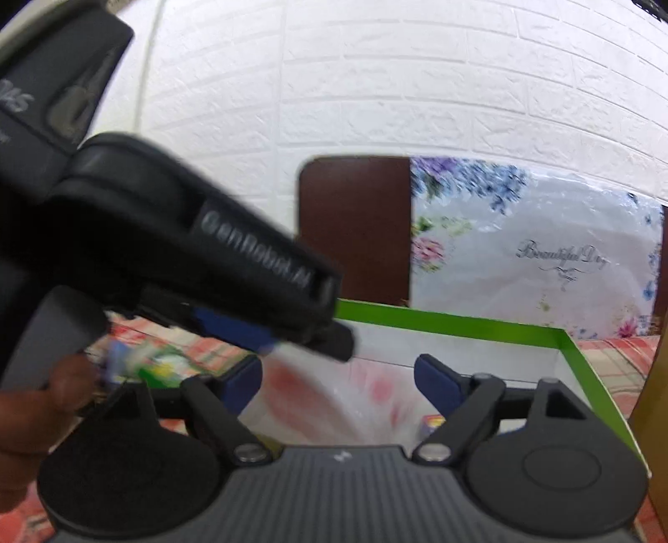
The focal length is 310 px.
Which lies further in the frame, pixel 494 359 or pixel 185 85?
pixel 185 85

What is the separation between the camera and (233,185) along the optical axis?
1.527ft

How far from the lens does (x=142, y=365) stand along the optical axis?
0.745 ft

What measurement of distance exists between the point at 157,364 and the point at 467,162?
43.8cm

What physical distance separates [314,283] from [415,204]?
0.352 metres

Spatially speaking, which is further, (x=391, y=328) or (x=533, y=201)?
(x=533, y=201)

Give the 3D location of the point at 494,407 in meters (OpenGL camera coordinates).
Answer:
(0.043, -0.034, -0.075)

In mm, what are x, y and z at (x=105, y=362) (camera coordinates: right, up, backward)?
(-217, -68, -216)

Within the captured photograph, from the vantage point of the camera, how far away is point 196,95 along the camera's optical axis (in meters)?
0.435

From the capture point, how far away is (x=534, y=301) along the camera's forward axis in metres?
0.395

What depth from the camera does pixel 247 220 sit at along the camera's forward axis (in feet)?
0.201

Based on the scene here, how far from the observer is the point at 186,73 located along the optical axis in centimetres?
42.4

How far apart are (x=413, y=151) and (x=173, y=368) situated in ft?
1.311

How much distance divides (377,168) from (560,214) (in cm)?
27.5

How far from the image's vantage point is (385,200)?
1.340ft

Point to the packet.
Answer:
[317,396]

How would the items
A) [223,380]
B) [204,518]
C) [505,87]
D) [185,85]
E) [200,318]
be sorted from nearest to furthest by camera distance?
1. [204,518]
2. [223,380]
3. [200,318]
4. [505,87]
5. [185,85]

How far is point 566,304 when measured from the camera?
38.4cm
